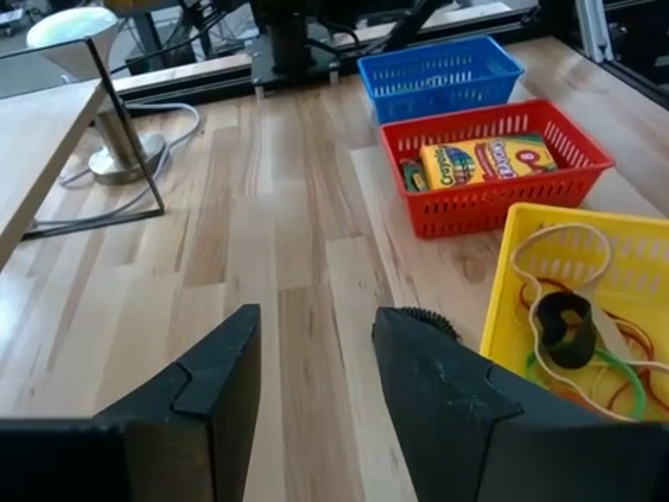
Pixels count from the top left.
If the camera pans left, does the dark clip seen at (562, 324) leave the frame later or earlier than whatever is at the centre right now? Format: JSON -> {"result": "earlier"}
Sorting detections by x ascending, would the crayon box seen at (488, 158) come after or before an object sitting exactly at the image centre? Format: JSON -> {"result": "after"}
